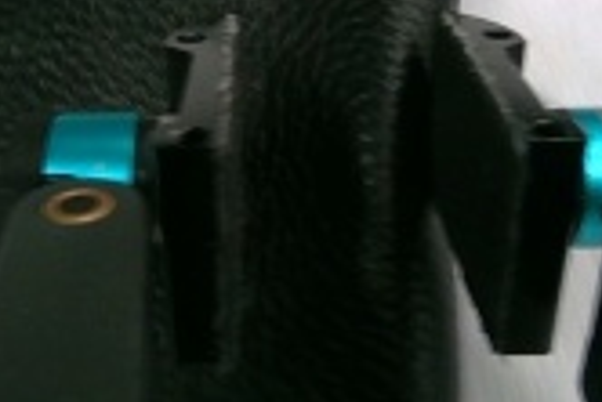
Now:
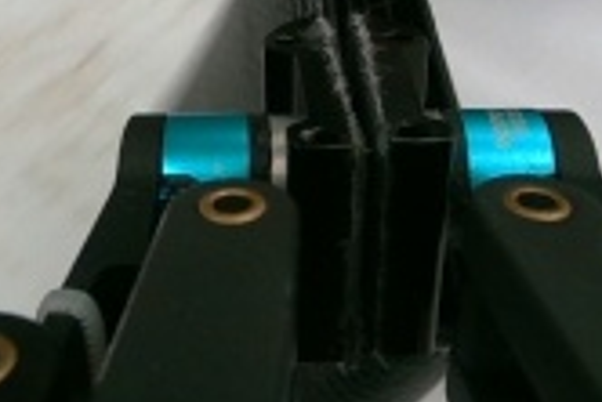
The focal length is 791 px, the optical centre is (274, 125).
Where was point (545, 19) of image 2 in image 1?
out of view
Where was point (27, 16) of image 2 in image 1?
out of view
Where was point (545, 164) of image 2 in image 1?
on the gripper
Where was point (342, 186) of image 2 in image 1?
on the gripper
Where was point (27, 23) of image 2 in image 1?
out of view
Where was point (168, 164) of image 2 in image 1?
on the gripper
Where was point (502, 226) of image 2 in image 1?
on the gripper
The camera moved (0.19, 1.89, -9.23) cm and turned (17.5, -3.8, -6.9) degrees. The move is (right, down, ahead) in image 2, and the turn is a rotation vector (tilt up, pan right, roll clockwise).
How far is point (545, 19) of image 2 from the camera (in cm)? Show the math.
Same point in image 1: out of view, so can't triangulate
Depth by eye ≈ 24.0 cm
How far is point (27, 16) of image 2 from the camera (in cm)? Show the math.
Same point in image 1: out of view, so can't triangulate
Depth by eye ≈ 26.5 cm
